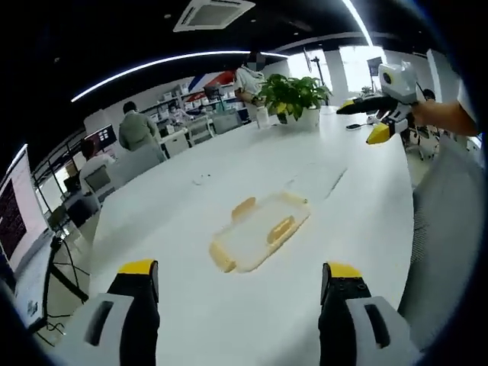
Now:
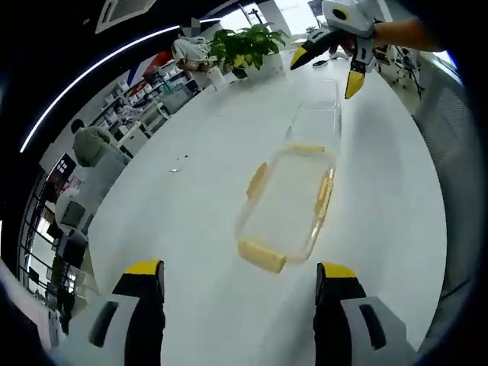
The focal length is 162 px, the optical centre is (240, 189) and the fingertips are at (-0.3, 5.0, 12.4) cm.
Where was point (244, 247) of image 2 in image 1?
[213, 248]
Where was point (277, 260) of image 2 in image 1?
[228, 262]
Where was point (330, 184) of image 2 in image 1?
[294, 226]
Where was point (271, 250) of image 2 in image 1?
[228, 254]
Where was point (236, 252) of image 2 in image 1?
[208, 249]
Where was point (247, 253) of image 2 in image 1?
[213, 252]
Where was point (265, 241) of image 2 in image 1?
[228, 249]
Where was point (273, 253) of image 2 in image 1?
[228, 257]
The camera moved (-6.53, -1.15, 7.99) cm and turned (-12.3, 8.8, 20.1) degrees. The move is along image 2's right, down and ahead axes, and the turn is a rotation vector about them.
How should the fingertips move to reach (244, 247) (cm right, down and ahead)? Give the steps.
Same point in image 1: (213, 248)
Lens distortion: small
Corrected for the turn = (213, 248) rotated by (12.3, -8.8, -20.1) degrees = (205, 222)
Shift in x = 205 - 244 = -39 px
Pixels from centre = 205 - 240 = -35 px
Depth = (focal length * move right - pixels from centre * move ahead) / shift = (162 * (-6.53) - (-35) * 7.99) / (-39) = (-1057.86 - (-279.65)) / (-39) = -778.21 / (-39) = 20.0 cm
Right of the camera ~ 0.4 cm
Down from the camera ~ 7.5 cm
Offset = (right, down, depth) - fingertips = (0.4, 7.5, 20.0) - (-0.3, 5.0, 12.4) = (0.7, 2.5, 7.6) cm
Between the fingers? no
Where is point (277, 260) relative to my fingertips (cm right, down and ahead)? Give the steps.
Same point in image 1: (228, 262)
Lens distortion: small
Corrected for the turn = (228, 262) rotated by (12.3, -8.8, -20.1) degrees = (223, 228)
Shift in x = 223 - 277 = -54 px
Pixels from centre = 223 - 240 = -17 px
Depth = (focal length * move right - pixels from centre * move ahead) / shift = (162 * (-6.53) - (-17) * 7.99) / (-54) = (-1057.86 - (-135.83)) / (-54) = -922.03 / (-54) = 17.1 cm
Right of the camera ~ 4.3 cm
Down from the camera ~ 8.2 cm
Offset = (right, down, depth) - fingertips = (4.3, 8.2, 17.1) - (-0.3, 5.0, 12.4) = (4.6, 3.2, 4.7) cm
Between the fingers? no
